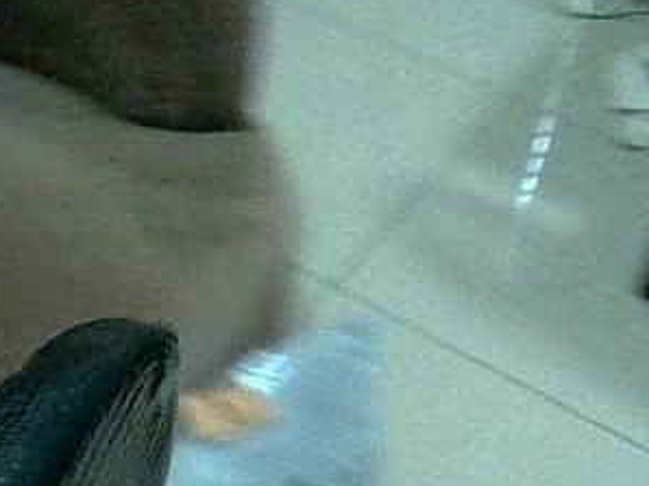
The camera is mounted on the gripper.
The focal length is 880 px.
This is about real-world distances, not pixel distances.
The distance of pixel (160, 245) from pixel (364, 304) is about 18.6 in.
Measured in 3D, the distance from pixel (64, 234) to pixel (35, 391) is 22.5 in.
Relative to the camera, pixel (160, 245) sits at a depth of 25.6 in.
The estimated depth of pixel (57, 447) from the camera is 2.7 in.
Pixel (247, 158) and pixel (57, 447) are 27.0 in apart.
